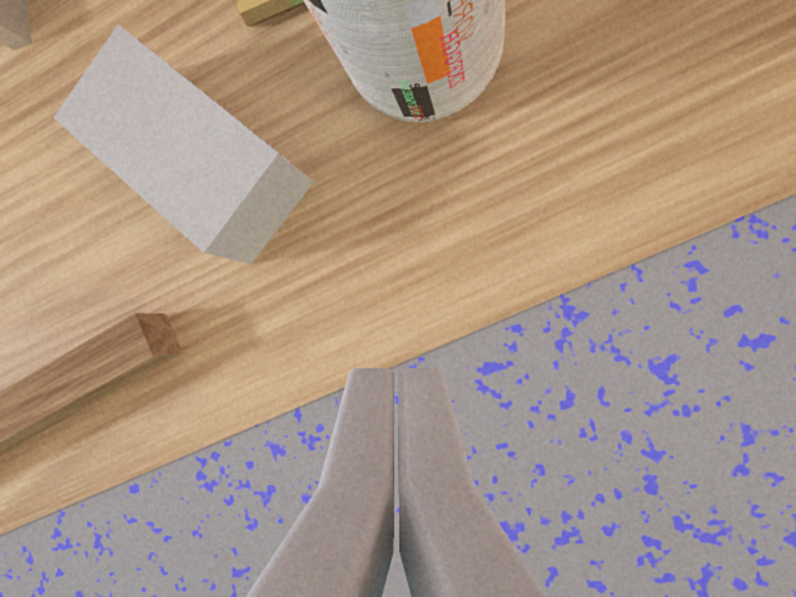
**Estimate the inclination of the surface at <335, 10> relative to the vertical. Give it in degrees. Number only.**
0

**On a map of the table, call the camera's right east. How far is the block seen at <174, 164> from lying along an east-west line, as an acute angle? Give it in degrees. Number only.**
40

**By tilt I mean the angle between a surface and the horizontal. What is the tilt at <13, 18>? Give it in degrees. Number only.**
90

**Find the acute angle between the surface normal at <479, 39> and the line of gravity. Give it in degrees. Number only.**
90

